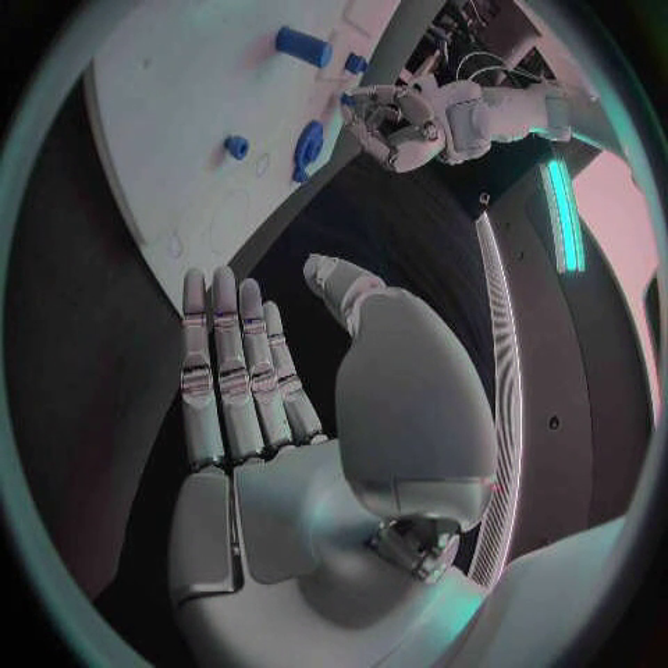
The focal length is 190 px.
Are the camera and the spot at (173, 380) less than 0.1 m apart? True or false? false
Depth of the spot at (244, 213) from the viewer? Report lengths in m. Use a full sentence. The distance between the camera and the spot at (244, 213) comes out to 0.195 m.
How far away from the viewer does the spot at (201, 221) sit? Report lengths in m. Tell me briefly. The depth of the spot at (201, 221) is 0.131 m.
